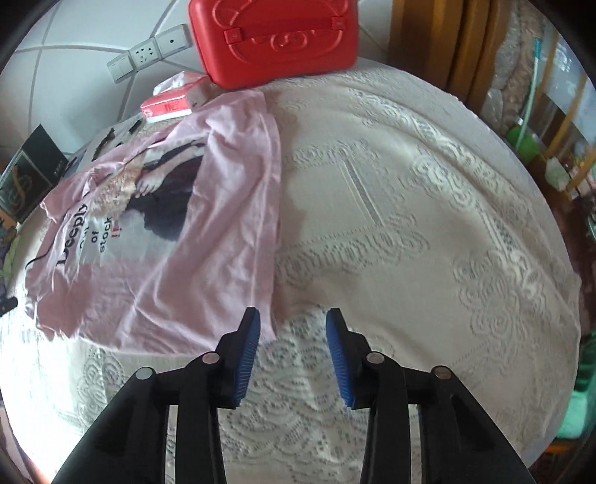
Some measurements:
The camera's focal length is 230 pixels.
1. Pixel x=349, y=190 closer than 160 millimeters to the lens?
no
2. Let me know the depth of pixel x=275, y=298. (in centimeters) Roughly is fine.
19
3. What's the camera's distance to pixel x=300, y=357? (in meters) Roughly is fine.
0.17
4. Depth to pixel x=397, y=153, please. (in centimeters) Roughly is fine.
26
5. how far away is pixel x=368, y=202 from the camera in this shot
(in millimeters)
231
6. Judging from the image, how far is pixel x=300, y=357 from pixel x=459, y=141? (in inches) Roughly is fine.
16
